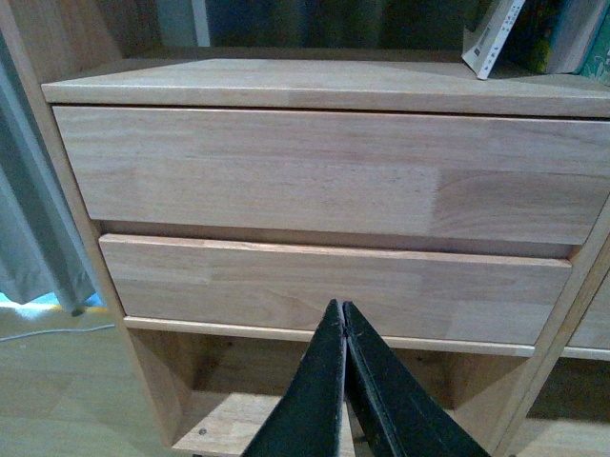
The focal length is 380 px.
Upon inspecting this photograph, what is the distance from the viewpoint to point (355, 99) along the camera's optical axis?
13.20 inches

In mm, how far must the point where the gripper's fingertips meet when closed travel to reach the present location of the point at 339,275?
346

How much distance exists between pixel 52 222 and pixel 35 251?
0.077 meters

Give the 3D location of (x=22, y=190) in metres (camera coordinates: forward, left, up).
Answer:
(0.815, 0.611, 0.093)

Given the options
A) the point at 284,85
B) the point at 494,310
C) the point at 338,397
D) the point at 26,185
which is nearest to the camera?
the point at 338,397

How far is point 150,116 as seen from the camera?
0.364m

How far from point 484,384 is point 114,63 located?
709 millimetres

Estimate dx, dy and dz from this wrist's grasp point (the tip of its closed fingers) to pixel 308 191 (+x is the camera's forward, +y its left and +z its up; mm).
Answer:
(288, 5, 64)

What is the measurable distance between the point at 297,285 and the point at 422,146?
215 mm

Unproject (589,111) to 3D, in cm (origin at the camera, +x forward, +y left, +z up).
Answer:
(32.5, -24.6, 10.5)

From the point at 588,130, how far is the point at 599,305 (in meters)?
0.222

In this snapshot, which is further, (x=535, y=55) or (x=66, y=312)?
(x=66, y=312)

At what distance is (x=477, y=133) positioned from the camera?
34.0cm

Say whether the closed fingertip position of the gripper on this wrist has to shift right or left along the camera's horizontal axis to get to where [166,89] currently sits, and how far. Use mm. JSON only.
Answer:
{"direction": "left", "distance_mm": 136}

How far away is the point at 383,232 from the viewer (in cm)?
40.8

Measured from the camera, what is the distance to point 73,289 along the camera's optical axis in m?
0.987

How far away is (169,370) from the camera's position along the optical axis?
25.95 inches

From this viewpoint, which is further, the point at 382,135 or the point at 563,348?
the point at 563,348

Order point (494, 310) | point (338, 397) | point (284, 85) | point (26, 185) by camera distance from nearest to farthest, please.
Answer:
point (338, 397) < point (284, 85) < point (494, 310) < point (26, 185)

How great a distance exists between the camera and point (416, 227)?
1.318ft

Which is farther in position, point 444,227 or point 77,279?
point 77,279

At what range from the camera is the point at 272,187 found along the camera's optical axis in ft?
1.284

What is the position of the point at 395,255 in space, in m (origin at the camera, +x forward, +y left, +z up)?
(0.425, -0.101, -0.024)

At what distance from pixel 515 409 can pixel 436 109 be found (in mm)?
462

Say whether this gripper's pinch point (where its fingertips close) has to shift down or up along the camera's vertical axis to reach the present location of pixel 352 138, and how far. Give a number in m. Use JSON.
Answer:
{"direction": "up", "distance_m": 0.110}

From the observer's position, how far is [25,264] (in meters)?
0.956

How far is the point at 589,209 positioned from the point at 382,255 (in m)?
0.205
